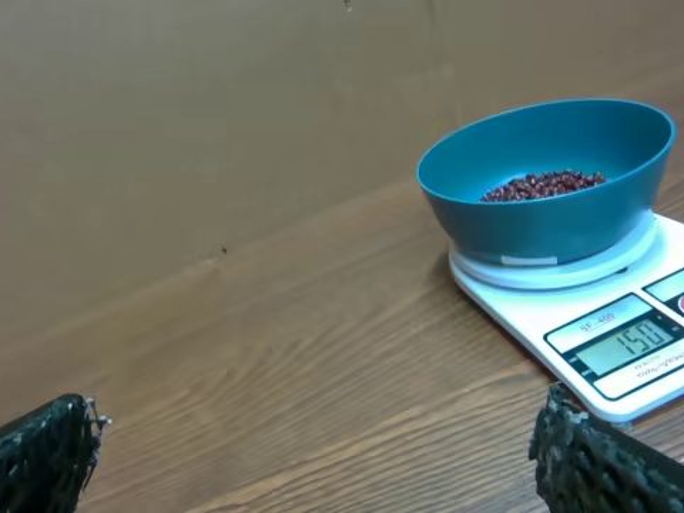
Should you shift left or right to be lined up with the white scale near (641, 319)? Right.
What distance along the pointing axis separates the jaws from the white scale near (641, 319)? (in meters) 0.160 m.
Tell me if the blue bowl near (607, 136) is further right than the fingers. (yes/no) Yes.
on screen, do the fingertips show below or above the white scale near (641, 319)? Below.
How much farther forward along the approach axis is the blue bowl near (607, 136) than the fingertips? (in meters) 0.293 m.
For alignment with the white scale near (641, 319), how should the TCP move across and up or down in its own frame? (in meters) Right by 0.193 m, down by 0.081 m.
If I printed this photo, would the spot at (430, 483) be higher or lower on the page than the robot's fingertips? Lower.
